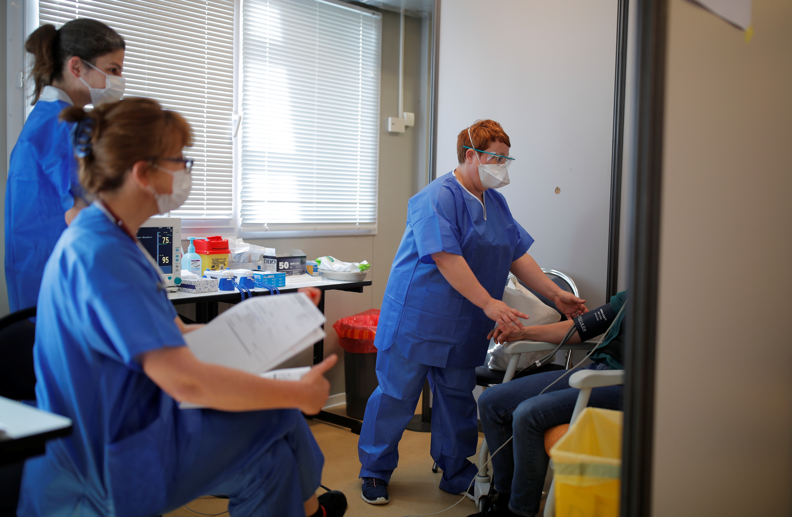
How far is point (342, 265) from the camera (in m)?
3.010
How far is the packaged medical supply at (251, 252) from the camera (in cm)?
294.5
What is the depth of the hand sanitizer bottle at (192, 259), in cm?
270.1
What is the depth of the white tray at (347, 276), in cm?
292.2
